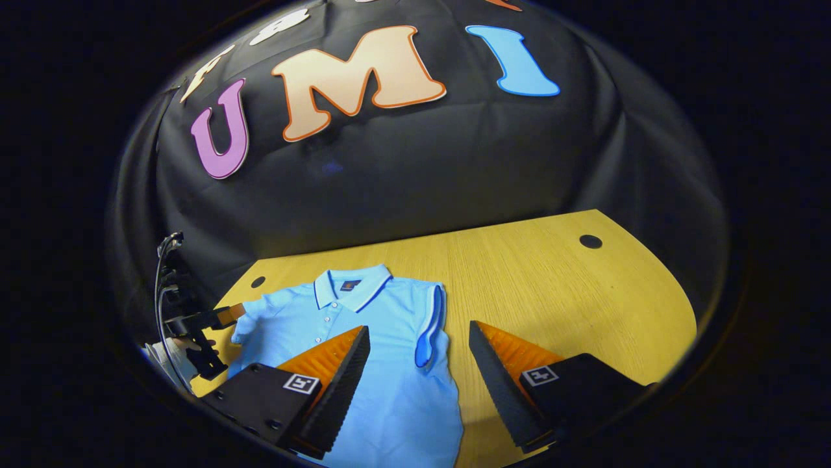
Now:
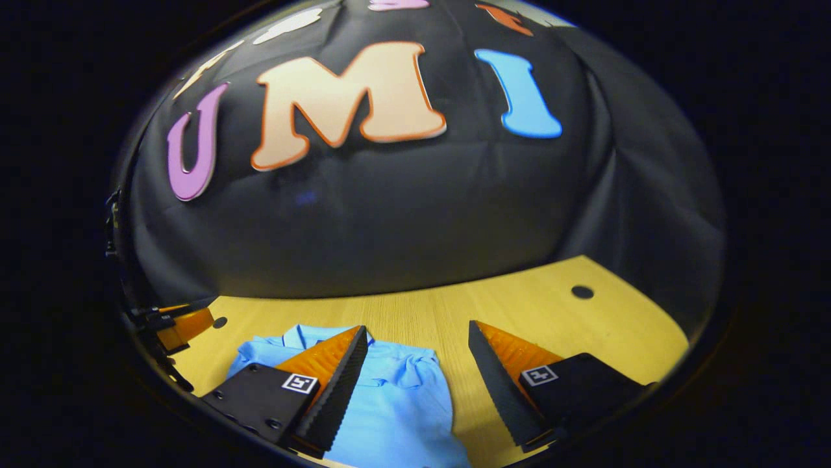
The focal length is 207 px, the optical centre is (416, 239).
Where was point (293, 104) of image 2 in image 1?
[311, 87]
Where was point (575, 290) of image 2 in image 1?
[583, 239]
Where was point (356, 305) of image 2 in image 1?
[380, 250]
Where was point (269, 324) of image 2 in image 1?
[303, 274]
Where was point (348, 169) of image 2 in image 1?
[366, 132]
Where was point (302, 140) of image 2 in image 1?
[325, 114]
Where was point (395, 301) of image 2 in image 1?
[415, 244]
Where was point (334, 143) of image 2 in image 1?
[351, 114]
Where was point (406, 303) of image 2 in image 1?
[425, 246]
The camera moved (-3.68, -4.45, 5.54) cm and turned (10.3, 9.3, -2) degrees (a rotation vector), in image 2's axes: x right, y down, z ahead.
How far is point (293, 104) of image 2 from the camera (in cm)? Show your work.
Same point in image 1: (311, 87)
Lens distortion: too large to triangulate
Depth: about 23.7 cm
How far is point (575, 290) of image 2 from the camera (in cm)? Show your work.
Same point in image 1: (583, 239)
Lens distortion: too large to triangulate
Depth: about 32.2 cm
